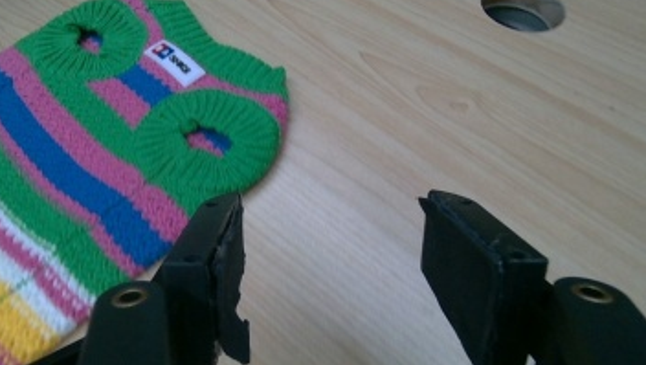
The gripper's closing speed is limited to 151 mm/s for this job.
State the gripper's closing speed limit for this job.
151 mm/s
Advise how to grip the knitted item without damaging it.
Pinch a fold gently, without snagging the yarn.
Depth of the spot at pixel (553, 26) from the viewer in millimeters? Tell me briefly.
I'd say 252 millimetres.
Which of these is closer to the viewer: the spot at pixel (342, 318) or the sweater at (68, 147)? Tell me briefly.
The spot at pixel (342, 318).
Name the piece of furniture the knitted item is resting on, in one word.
Table
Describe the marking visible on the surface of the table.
The table has a light wood-grain pattern.
